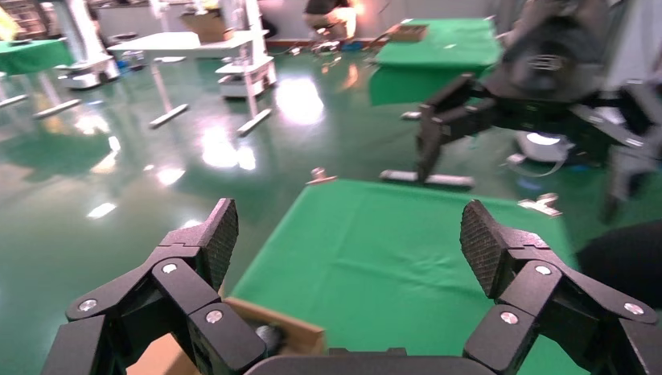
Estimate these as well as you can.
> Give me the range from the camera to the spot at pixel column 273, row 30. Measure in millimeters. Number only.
4349
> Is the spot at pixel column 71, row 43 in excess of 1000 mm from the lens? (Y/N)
Y
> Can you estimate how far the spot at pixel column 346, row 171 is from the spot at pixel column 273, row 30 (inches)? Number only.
120.9
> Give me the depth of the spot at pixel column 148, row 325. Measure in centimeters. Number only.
9.9
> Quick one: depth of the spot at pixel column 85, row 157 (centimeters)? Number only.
230.6
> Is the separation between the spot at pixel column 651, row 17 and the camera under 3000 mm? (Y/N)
Y
